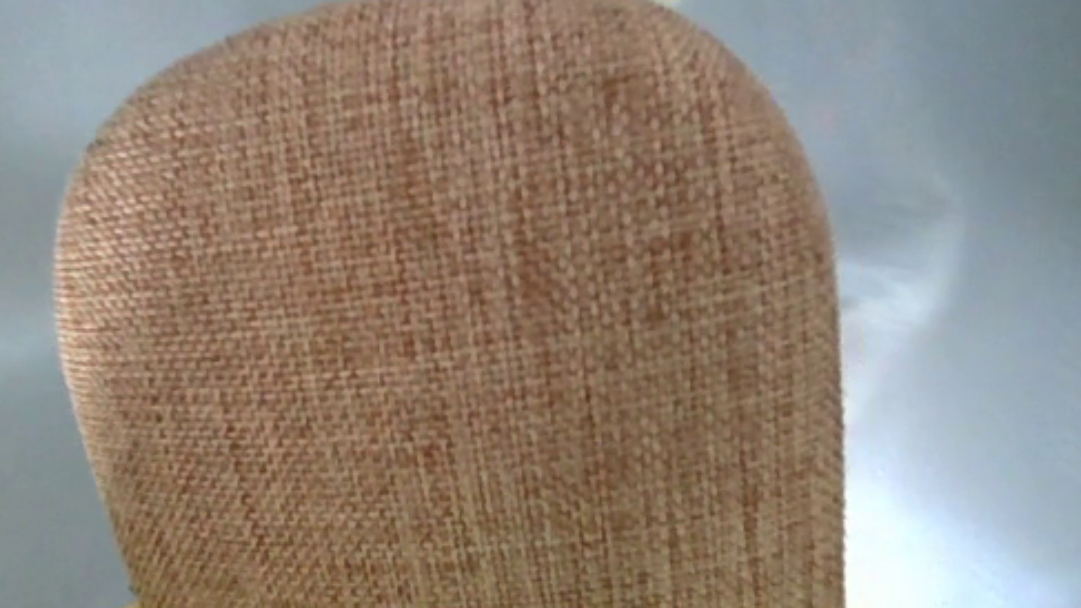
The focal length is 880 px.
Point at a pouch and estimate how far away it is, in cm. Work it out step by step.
Location: (480, 422)
Opposite edges: (84, 439), (841, 430)
Apparent size = sqrt((841 - 84)**2 + (439 - 430)**2) = 757 px
Real size ~ 5.8 cm
Depth = focal length * real size / apparent size = 880 * 5.8 / 757 = 6.7 cm
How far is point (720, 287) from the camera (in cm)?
6.1
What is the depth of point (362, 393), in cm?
6.3
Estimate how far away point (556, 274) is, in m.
0.061
